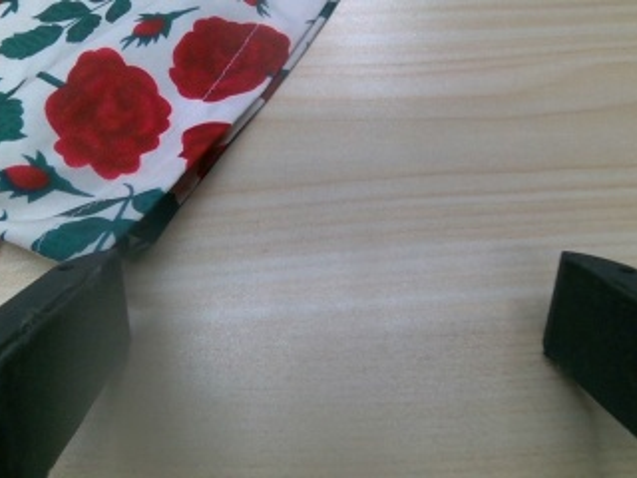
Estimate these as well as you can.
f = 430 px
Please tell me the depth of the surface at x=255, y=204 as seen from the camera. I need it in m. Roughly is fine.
Looks like 0.11 metres.

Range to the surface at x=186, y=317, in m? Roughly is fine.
Estimated at 0.10 metres.

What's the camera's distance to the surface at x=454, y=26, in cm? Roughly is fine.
Looks like 15 centimetres.

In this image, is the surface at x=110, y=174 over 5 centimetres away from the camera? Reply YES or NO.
YES.

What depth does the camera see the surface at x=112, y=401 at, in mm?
89 millimetres or so.

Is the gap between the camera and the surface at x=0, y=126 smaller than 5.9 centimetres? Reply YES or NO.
NO.

